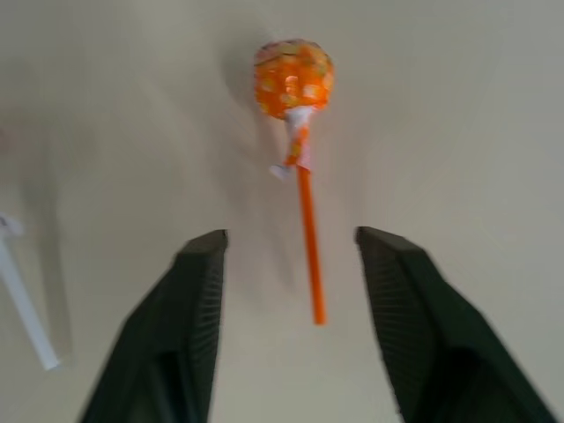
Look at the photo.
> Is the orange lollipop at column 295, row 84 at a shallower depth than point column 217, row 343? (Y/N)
N
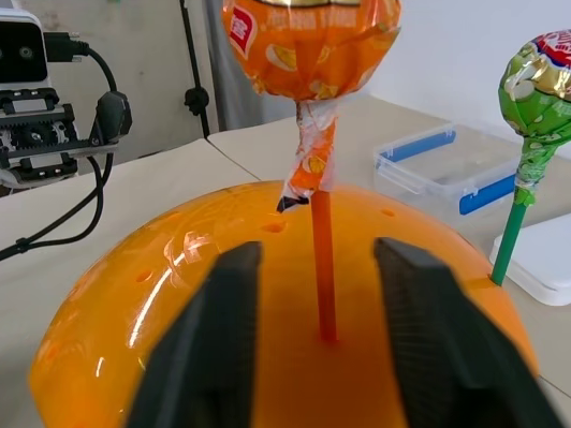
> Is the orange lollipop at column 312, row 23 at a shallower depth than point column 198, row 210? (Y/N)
Y
